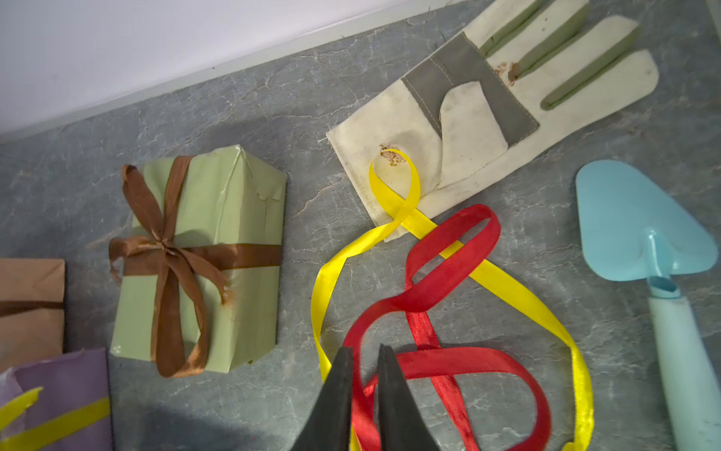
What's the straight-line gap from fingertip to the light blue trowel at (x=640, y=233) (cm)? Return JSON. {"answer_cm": 21.6}
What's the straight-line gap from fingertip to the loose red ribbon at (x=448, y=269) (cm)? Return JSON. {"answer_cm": 13.5}
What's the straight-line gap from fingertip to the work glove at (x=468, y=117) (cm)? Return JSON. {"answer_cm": 21.5}
